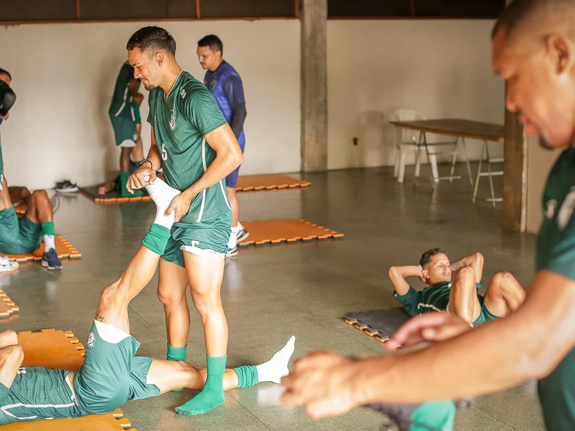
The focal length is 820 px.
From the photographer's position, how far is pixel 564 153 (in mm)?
1439

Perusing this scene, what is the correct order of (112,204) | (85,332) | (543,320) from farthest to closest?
1. (112,204)
2. (85,332)
3. (543,320)

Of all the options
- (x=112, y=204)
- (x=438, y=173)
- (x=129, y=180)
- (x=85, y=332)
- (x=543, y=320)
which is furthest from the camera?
(x=438, y=173)

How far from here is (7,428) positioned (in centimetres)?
350

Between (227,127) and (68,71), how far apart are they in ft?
24.5

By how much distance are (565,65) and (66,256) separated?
235 inches

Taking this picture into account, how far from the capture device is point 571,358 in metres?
1.40

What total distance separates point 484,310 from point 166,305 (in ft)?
5.58

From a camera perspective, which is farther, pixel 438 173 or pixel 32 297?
pixel 438 173

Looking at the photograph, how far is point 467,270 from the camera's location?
427 centimetres

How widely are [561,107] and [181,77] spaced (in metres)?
2.62

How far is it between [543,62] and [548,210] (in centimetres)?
30

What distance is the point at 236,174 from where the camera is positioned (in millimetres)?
6918

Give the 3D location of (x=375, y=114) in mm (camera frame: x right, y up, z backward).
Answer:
(1302, 1493, -12200)

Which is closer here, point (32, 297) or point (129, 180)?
point (129, 180)

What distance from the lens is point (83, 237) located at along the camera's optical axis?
24.7 ft

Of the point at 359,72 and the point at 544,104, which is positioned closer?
the point at 544,104

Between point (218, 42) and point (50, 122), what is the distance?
15.3 ft

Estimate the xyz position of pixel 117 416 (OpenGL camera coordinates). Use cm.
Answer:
(-76, -90, -365)

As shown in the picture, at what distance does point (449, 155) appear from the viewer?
1240 centimetres

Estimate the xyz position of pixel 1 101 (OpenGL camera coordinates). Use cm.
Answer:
(-219, 87, -623)

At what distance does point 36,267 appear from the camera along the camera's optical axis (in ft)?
21.1

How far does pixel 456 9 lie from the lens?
1241cm
